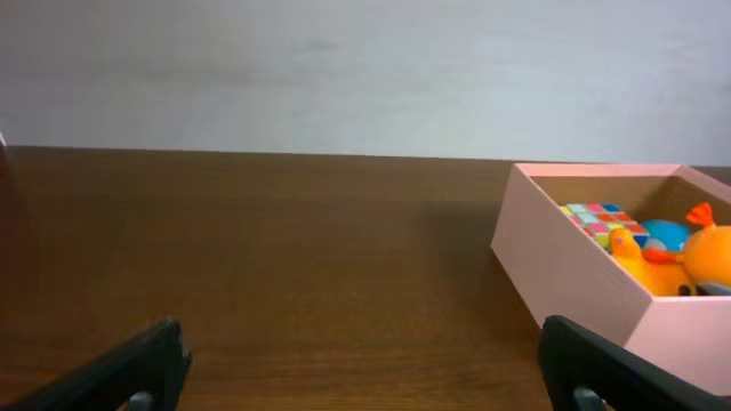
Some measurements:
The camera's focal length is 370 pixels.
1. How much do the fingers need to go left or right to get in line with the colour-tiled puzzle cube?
right by 23.4 cm
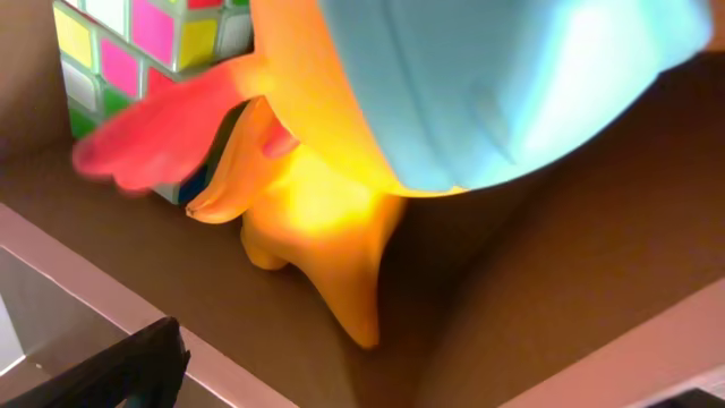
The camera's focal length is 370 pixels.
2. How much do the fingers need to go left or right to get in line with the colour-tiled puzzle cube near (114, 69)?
left by 8.5 cm
